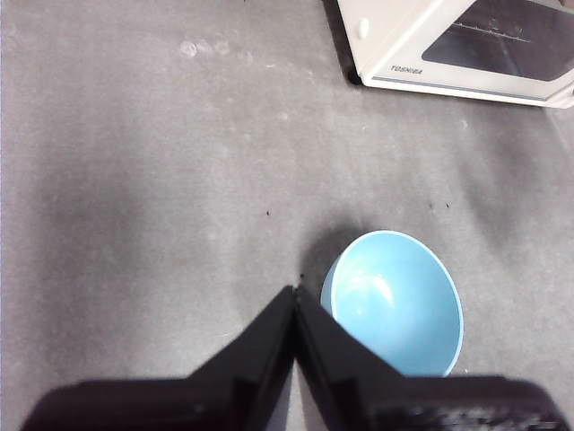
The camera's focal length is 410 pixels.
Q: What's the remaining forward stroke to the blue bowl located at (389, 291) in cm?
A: approximately 20.9 centimeters
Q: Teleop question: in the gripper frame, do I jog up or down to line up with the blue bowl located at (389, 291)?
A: down
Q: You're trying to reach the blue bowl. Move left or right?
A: right
